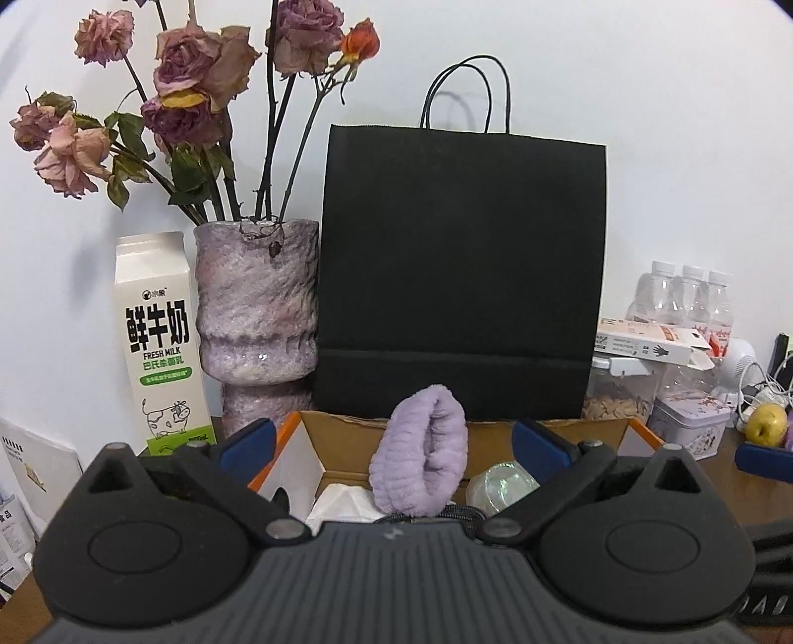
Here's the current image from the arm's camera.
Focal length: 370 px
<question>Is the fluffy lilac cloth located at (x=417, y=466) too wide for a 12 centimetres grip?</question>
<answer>No</answer>
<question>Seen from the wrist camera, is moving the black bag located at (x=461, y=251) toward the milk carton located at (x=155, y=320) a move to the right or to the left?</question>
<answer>Left</answer>
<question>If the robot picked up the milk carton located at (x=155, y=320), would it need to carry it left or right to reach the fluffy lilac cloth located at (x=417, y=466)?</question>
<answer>Right</answer>
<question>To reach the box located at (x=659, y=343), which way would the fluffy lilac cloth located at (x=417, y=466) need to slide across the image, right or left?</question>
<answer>Right</answer>
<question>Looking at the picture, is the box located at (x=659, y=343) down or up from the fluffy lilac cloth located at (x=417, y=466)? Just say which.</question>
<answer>Up</answer>
